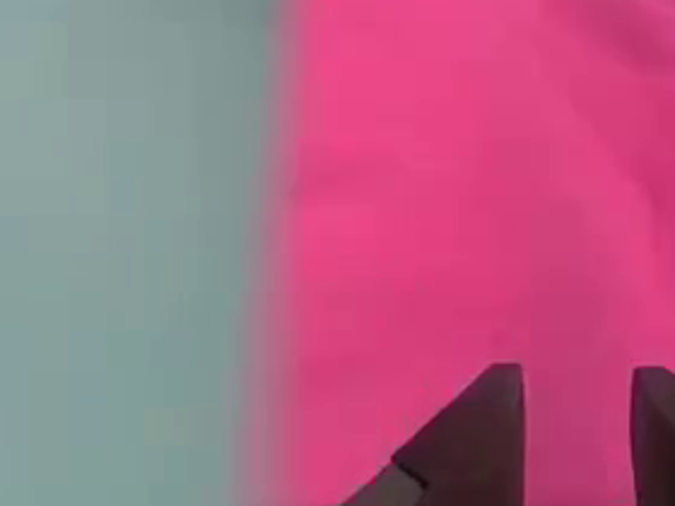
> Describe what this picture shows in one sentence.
A blurry close-up shows bright pink, fabric-like material beside a plain grey-green surface, with two dark gripper fingers at the bottom right.
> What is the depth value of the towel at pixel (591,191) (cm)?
about 26.5 centimeters
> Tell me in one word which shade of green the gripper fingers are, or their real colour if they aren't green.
Black
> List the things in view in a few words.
Pink cloth-like material, grey-green surface, dark gripper fingers
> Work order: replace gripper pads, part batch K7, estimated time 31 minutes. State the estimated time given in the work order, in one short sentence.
The estimated time is 31 minutes.
